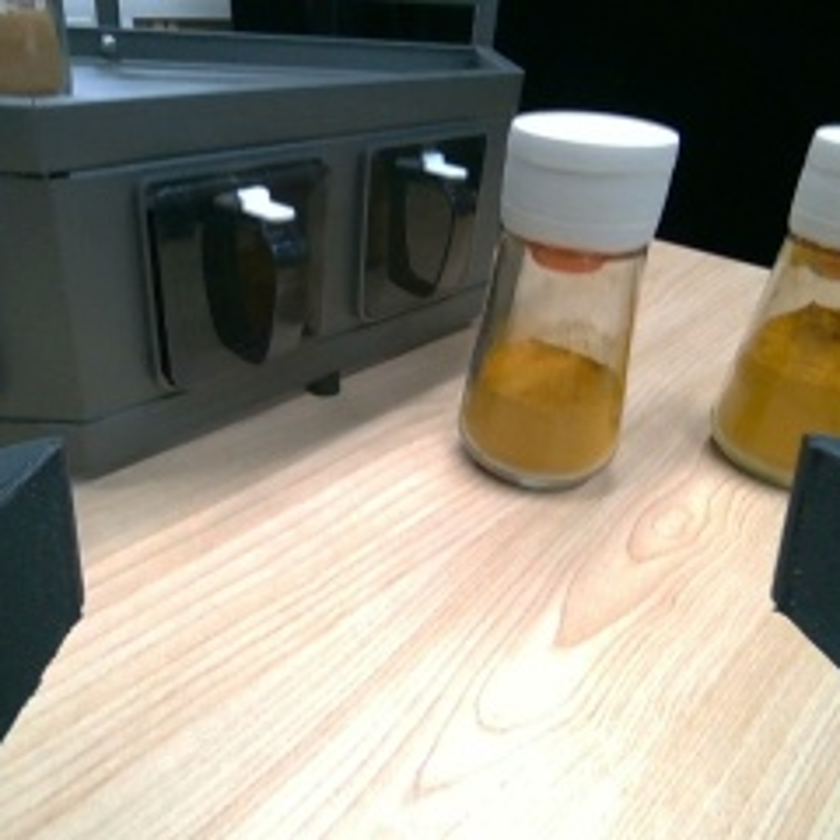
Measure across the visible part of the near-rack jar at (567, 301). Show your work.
True size ~ 5.2 cm
Edge pixels: (492, 288), (634, 313)
Apparent size = sqrt((634 - 492)**2 + (313 - 288)**2) = 144 px
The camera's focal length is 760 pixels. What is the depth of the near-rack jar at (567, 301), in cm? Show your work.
Depth = focal length * true size / apparent size = 760 * 5.2 / 144 = 27.4 cm
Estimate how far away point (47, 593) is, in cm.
9.0
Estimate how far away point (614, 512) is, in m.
0.30
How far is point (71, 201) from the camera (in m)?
0.24
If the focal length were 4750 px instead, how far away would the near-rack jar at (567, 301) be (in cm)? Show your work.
Depth = focal length * true size / apparent size = 4750 * 5.2 / 144 = 171.5 cm
